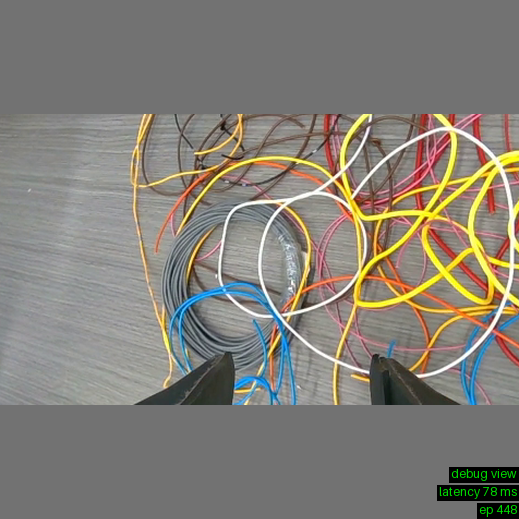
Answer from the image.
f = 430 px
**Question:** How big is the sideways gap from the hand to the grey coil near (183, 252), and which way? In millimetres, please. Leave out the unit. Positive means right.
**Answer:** -93

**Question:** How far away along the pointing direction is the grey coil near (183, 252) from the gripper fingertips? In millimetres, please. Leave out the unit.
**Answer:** 160

